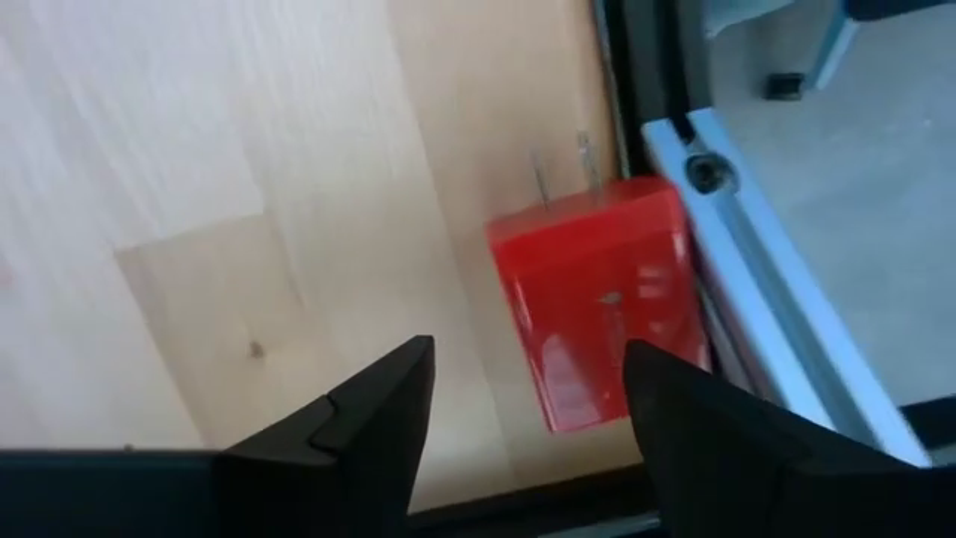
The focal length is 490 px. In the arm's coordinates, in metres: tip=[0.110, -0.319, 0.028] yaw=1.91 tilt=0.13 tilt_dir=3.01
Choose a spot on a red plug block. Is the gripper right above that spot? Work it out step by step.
Red plug block: at (592, 251)
Where the gripper would land: (521, 343)
Error right in the picture ~ 0.016 m
Error up in the picture ~ 0.022 m
Picture right, in the arm's axes = (cos(yaw), sin(yaw)) = (cos(1.91), sin(1.91)) = (-0.333, 0.943)
Picture up, in the arm's axes = (-sin(yaw), cos(yaw)) = (-0.943, -0.333)
Move = error right * picture right + error up * picture up = 0.016 * (-0.333, 0.943) + 0.022 * (-0.943, -0.333) = (-0.026, 0.008) m
Target = tip + move = (0.110, -0.319) + (-0.026, 0.008) = (0.084, -0.311) m
Distance to move = sqrt((-0.026)**2 + 0.008**2) = 0.027 m
Lined up (within 0.02 m)? 0.027 >= 0.02, so no
